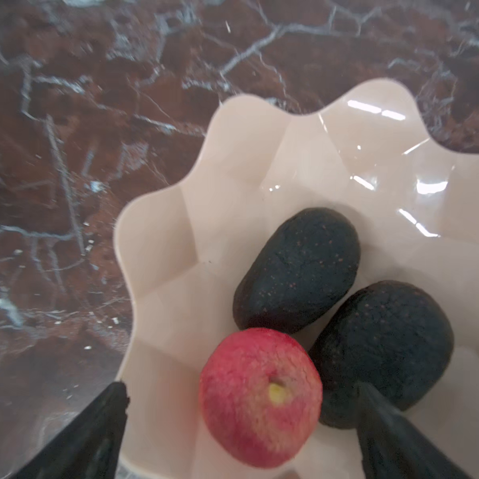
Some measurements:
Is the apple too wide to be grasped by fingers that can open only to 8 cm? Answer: No.
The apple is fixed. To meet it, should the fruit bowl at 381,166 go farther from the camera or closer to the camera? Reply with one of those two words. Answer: closer
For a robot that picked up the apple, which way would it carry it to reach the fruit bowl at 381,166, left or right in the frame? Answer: right
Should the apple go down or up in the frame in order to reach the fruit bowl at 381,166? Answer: up
